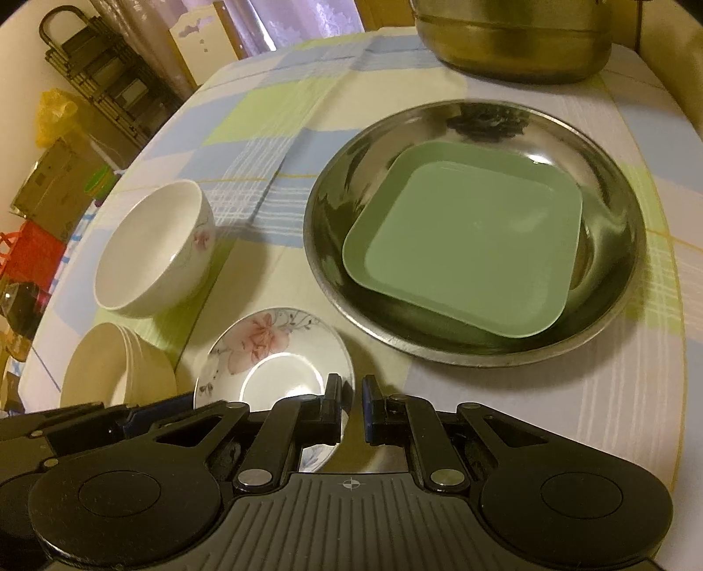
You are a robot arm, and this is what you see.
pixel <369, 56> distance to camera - 38 cm.
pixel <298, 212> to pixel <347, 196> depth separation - 4 cm.
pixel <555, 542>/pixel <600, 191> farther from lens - Pixel <600, 191>.
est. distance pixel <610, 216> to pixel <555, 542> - 18 cm.
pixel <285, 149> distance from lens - 31 cm.
